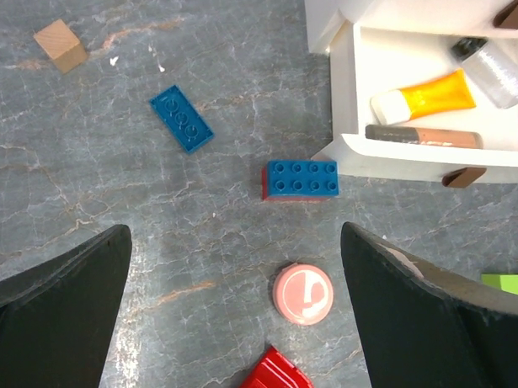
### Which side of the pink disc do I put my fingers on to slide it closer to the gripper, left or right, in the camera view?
Right

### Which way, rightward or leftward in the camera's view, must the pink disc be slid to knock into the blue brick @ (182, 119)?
Leftward

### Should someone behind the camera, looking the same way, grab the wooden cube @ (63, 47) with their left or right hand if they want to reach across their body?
Right

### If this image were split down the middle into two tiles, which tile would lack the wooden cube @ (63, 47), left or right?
Right

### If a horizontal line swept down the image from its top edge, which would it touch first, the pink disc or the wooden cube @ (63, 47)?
The wooden cube

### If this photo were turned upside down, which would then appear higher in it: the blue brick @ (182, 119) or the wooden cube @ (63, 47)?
The blue brick

